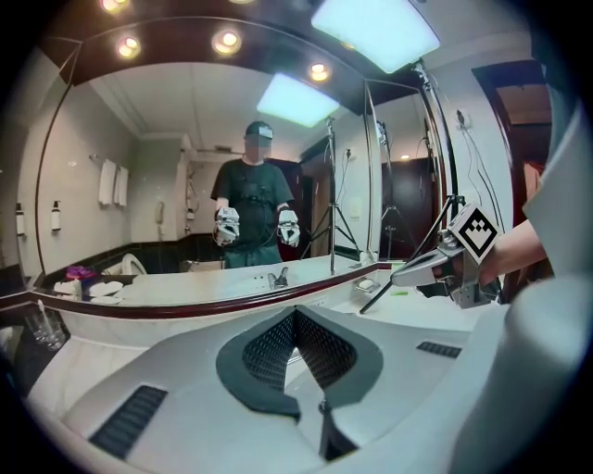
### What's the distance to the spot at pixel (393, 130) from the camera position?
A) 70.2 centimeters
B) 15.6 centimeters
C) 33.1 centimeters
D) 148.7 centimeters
A

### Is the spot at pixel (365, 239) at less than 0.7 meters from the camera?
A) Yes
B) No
B

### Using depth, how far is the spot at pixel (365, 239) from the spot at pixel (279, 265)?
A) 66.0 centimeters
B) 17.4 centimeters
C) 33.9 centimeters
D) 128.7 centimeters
A

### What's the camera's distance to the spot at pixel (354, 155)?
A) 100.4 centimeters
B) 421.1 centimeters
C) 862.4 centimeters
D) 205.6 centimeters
A

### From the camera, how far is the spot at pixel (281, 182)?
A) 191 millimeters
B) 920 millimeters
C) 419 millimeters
B

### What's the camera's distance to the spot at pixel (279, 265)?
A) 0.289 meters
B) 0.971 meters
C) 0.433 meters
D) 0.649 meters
B

